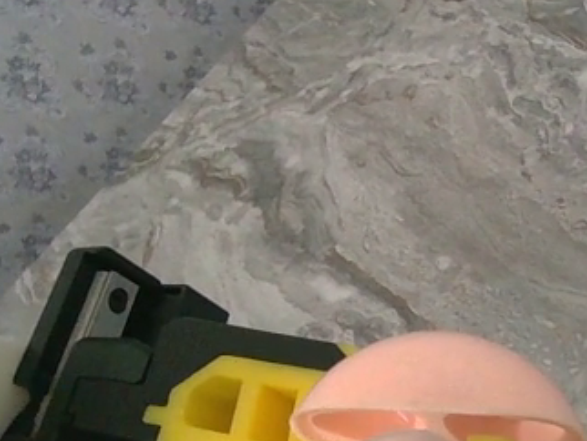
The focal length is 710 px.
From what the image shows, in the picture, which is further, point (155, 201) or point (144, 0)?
point (144, 0)

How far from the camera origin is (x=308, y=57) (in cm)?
65.8

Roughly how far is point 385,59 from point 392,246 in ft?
0.640

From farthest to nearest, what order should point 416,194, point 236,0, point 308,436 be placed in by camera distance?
point 236,0, point 416,194, point 308,436

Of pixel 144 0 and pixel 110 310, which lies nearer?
pixel 110 310

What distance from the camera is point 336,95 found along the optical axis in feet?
1.995

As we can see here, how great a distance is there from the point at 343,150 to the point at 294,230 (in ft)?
0.254

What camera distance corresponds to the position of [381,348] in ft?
0.383

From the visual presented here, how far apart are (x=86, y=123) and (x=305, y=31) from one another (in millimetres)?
232

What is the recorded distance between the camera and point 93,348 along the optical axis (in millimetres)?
154

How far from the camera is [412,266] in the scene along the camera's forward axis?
46.8cm

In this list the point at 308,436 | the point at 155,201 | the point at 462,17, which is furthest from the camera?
the point at 155,201

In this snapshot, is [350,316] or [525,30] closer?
[350,316]

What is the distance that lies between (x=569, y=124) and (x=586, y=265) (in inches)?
4.45

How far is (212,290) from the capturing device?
54.8 cm

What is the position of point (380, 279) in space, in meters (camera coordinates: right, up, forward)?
(0.059, -0.040, 0.477)

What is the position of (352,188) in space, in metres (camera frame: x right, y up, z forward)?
(0.045, 0.024, 0.537)

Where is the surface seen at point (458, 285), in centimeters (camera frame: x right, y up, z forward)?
(10.5, -4.1, 44.3)

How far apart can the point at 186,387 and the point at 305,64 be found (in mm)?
539

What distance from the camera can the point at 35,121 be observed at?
69.6cm

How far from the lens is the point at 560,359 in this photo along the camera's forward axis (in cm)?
38.2

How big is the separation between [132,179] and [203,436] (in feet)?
1.851

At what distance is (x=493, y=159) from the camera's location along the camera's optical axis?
485mm
